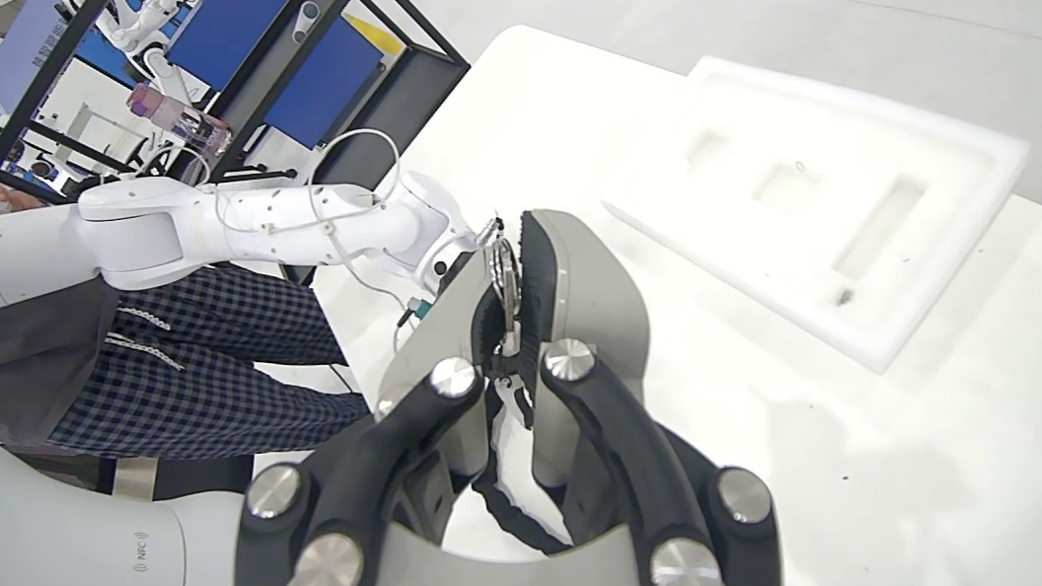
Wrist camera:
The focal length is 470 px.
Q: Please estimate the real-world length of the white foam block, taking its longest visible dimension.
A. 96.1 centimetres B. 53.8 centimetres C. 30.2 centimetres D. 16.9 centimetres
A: C
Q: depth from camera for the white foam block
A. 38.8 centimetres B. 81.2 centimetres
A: A
